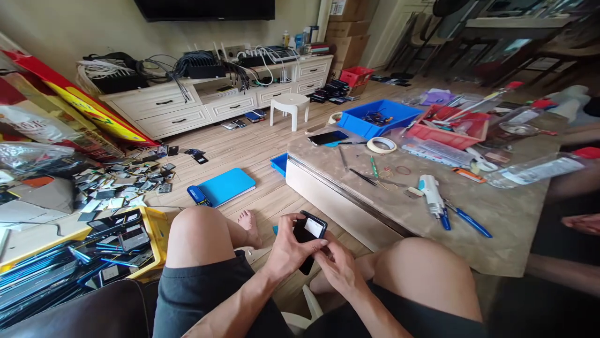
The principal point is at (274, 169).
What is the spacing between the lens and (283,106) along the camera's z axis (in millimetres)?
1159

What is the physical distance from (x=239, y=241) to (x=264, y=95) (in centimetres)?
157.0

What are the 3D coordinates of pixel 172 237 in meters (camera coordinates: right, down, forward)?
(-0.206, 0.181, 0.294)

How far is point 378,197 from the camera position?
0.432 metres

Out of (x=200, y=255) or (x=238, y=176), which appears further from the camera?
(x=238, y=176)

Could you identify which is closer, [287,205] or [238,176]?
[287,205]

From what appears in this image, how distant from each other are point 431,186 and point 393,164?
13.2 centimetres

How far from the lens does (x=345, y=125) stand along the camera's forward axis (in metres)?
0.670

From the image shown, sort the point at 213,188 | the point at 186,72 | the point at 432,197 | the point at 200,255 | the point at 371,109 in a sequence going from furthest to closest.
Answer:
the point at 186,72, the point at 213,188, the point at 371,109, the point at 432,197, the point at 200,255

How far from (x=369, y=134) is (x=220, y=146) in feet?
3.417

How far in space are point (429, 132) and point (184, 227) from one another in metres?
0.898

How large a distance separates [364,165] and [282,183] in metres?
0.522

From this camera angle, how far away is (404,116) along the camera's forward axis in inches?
25.83

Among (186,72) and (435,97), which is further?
(186,72)

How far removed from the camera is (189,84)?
1.010m

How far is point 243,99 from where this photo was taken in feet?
4.344

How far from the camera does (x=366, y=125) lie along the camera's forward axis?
23.07 inches

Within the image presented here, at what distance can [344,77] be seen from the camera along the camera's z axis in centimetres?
163.9

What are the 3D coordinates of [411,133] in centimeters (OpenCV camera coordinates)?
(55.7, -19.4, 59.8)

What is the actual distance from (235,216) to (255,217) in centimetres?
11.3

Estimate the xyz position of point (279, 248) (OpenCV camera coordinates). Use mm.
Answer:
(8, 201, 282)

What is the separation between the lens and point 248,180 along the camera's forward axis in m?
0.929

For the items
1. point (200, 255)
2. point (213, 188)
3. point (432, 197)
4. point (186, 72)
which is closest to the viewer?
point (200, 255)
